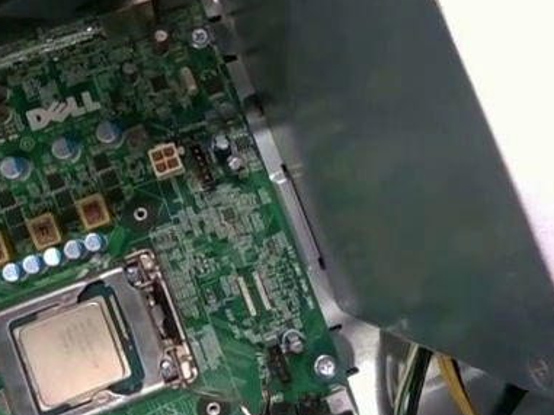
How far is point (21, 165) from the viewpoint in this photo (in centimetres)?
20.3

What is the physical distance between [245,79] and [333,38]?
4.20 inches

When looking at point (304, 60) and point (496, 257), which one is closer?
point (496, 257)

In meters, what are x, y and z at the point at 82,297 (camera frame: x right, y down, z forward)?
(-0.069, 0.032, 0.202)

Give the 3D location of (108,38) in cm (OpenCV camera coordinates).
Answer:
(-6.4, -6.4, 21.4)

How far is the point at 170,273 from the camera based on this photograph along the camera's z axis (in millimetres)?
211

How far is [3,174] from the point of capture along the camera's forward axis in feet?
0.652

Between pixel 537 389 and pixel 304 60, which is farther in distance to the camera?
pixel 304 60

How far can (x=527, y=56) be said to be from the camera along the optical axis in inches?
3.21

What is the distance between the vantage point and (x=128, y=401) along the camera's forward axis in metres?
0.202

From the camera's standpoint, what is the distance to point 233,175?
21.6 centimetres

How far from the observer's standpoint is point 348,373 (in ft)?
0.743

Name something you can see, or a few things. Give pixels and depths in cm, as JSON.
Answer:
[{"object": "small silver-grey square cpu", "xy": [76, 353], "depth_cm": 19.9}]

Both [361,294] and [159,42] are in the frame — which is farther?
[159,42]

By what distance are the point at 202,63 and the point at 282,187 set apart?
0.186 ft

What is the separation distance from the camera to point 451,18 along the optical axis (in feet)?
0.266

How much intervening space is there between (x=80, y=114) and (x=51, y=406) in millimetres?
104

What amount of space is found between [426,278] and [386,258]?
0.024 m
